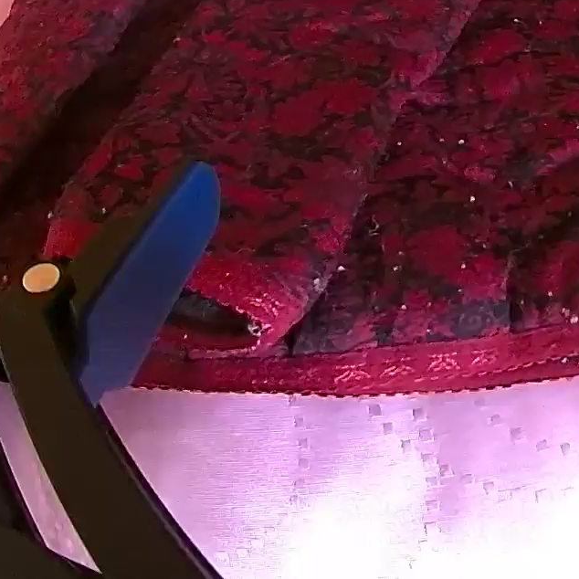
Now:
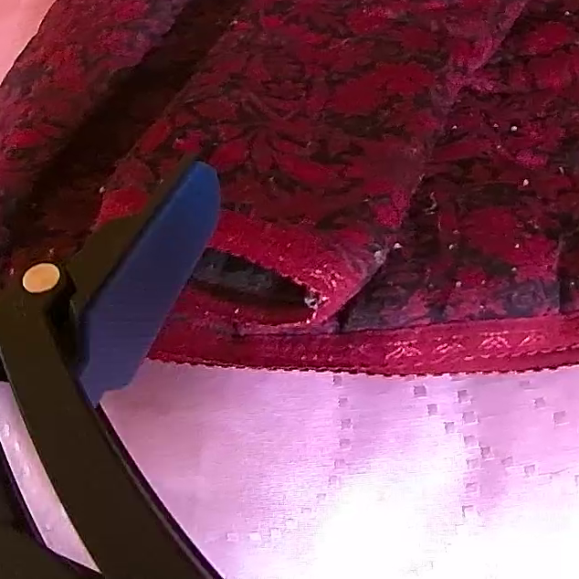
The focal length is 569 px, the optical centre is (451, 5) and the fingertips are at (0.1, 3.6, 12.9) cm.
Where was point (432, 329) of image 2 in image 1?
[380, 352]
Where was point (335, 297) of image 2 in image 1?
[277, 324]
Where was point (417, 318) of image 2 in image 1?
[364, 341]
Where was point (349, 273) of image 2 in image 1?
[289, 301]
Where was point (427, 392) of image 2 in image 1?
[382, 411]
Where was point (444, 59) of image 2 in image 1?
[386, 74]
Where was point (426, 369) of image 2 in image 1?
[377, 391]
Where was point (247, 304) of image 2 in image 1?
[194, 330]
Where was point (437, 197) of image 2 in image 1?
[380, 218]
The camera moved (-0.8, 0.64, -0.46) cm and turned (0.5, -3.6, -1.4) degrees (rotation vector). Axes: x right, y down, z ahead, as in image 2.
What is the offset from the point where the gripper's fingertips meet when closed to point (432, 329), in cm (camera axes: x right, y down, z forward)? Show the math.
In image 1: (380, 352)
Lens distortion: too large to triangulate
Estimated depth ≈ 13.5 cm
Right of the camera ≈ -0.5 cm
Down from the camera ≈ 8.7 cm
From the fingertips = (right, down, depth) - fingertips = (-0.5, 8.7, 13.5) - (0.1, 3.6, 12.9) = (-0.6, 5.1, 0.6) cm
Between the fingers? no
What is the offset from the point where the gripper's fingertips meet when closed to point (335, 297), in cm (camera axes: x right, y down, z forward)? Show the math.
In image 1: (277, 324)
Lens distortion: too large to triangulate
Estimated depth ≈ 12.5 cm
Right of the camera ≈ -2.9 cm
Down from the camera ≈ 7.2 cm
From the fingertips = (right, down, depth) - fingertips = (-2.9, 7.2, 12.5) - (0.1, 3.6, 12.9) = (-3.0, 3.6, -0.4) cm
Between the fingers? no
